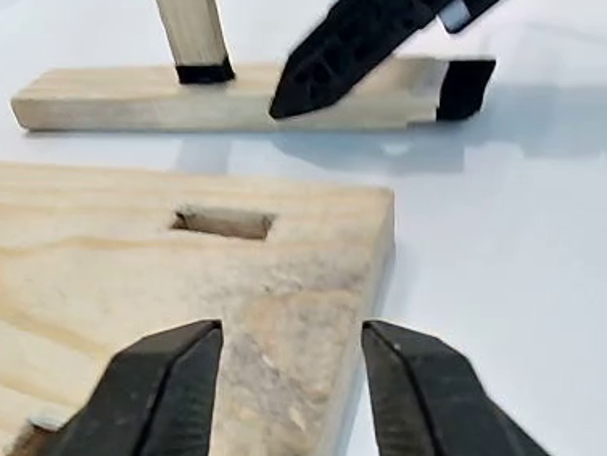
Input: The board @ (x=82, y=281) — depth? Use millimeters. Number only.
Output: 154
Input: How much farther into the scene does point (x=338, y=290) lie than point (x=105, y=402)? Use millimeters. Number only.
Output: 77
Input: Is point (x=44, y=344) more distant from the camera than 50mm?
Output: yes
Input: Checking: how far is point (x=303, y=116) from my camera right now? Use millimeters. Number only.
Output: 240
Input: In terms of distance to the camera, which is greater: point (x=53, y=443) or point (x=150, y=150)?
Output: point (x=150, y=150)
Input: Distance between point (x=44, y=344) and the board @ (x=82, y=281) please
Use millimeters. Number only.
Output: 26
Input: Check whether the distance from the camera to point (x=197, y=158) exceeds 500mm.
Output: no
